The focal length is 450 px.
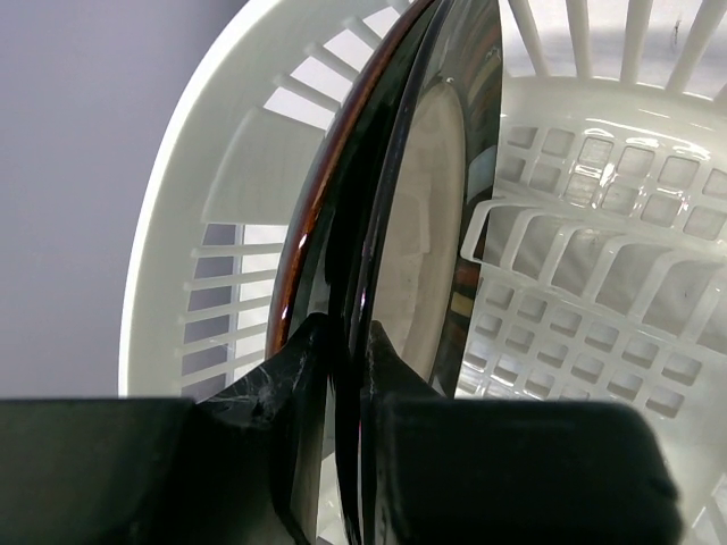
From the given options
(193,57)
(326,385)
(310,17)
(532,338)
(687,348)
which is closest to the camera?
(326,385)

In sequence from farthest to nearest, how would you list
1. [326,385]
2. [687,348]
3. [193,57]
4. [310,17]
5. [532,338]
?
1. [193,57]
2. [532,338]
3. [687,348]
4. [310,17]
5. [326,385]

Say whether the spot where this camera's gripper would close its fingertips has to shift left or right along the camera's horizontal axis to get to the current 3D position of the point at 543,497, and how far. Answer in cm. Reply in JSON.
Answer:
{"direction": "right", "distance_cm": 1.8}

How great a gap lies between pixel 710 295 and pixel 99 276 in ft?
1.39

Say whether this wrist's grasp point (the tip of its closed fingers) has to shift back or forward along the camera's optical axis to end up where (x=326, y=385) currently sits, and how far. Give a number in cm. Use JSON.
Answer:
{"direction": "back", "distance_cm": 2.5}

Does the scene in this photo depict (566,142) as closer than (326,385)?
No

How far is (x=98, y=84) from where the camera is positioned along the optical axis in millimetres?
329

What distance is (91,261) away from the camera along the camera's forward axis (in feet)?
1.16

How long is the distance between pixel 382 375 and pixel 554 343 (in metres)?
0.23

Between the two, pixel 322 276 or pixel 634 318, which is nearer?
pixel 322 276

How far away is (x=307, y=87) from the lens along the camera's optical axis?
0.757 feet

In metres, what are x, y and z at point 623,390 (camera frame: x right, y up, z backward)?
(0.159, -0.069, -0.271)

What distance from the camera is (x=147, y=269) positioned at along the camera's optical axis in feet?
0.81

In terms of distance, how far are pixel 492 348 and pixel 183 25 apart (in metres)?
0.36

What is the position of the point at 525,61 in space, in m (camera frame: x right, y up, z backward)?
(0.097, 0.129, -0.265)

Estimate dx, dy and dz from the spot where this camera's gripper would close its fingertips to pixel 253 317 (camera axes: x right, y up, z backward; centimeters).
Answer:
(-7.5, -1.3, -18.1)

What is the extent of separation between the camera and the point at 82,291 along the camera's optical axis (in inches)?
13.87

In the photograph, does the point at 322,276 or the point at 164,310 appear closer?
the point at 322,276

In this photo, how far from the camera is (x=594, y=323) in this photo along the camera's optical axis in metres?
0.27

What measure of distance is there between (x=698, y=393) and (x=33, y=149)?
448 mm

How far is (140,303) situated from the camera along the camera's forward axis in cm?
25.2

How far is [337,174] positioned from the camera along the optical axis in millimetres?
125

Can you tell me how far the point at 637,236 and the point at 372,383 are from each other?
0.768 ft

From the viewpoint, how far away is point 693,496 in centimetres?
25.6

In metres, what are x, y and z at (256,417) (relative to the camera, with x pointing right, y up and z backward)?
(-0.016, -0.021, -0.067)

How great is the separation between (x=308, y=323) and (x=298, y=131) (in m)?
0.16

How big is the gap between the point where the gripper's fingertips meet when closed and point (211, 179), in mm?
139
